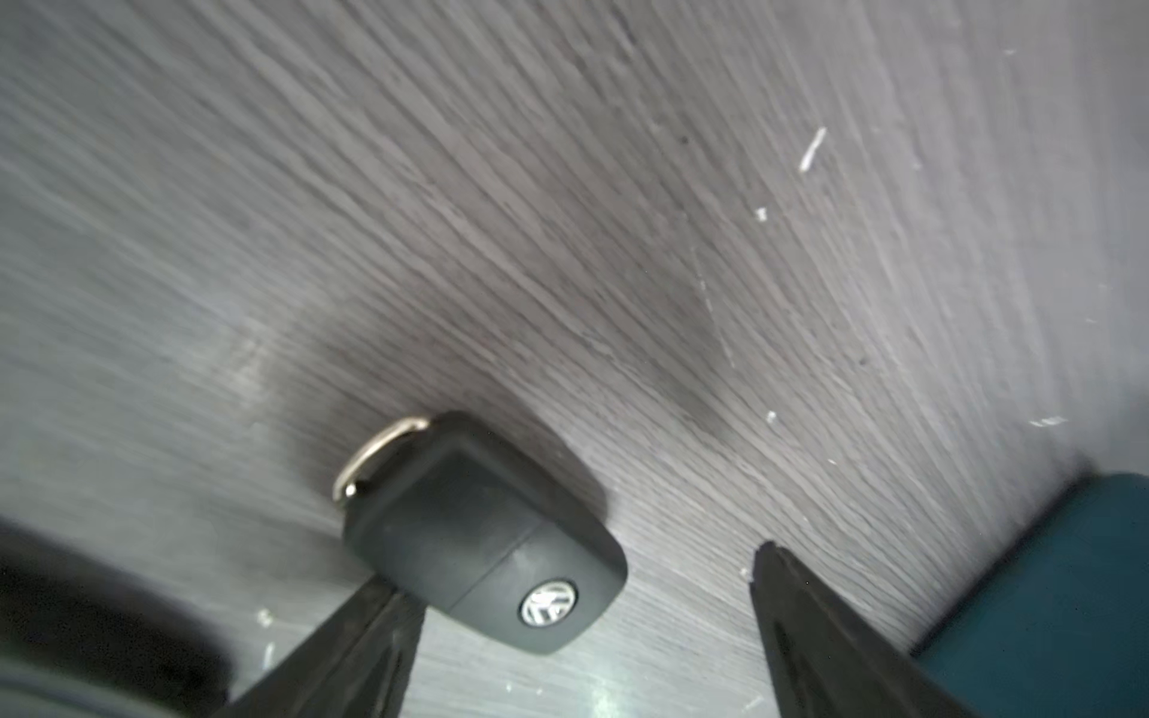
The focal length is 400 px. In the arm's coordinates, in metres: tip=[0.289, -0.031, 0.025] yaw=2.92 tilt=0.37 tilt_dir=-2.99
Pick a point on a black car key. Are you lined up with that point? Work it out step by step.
Black car key: pixel (461, 525)
Where the gripper would land: (581, 574)
Gap right in the picture ≈ -0.026 m
Gap up in the picture ≈ 0.024 m
Picture right, in the arm's axes = (cos(yaw), sin(yaw)) = (cos(2.92), sin(2.92)) = (-0.976, 0.220)
Picture up, in the arm's axes = (-sin(yaw), cos(yaw)) = (-0.220, -0.976)
Move = gap right * picture right + gap up * picture up = -0.026 * (-0.976, 0.220) + 0.024 * (-0.220, -0.976) = (0.020, -0.029) m
Goal = tip + move = (0.289, -0.031) + (0.020, -0.029) = (0.309, -0.060) m
Distance to move = sqrt(0.020^2 + (-0.029)^2) = 0.035 m
Lined up (within 0.02 m)? 0.035 >= 0.02, so no
